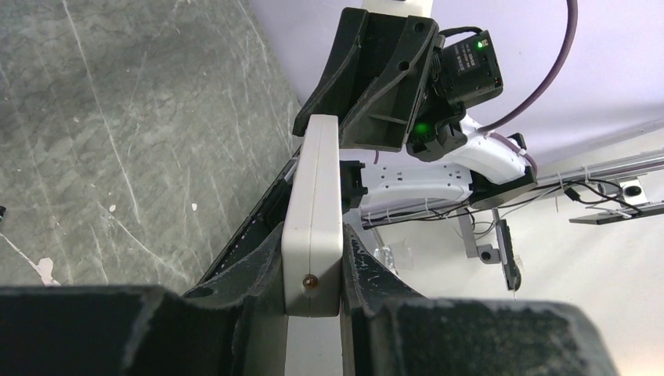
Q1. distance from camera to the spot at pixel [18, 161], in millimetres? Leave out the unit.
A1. 286

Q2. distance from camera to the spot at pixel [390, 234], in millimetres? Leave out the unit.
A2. 1148

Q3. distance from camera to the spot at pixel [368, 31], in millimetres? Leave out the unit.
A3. 269

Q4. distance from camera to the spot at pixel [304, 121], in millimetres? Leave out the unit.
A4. 222

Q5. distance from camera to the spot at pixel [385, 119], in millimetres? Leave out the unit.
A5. 260

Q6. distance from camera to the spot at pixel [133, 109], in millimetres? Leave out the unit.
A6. 397

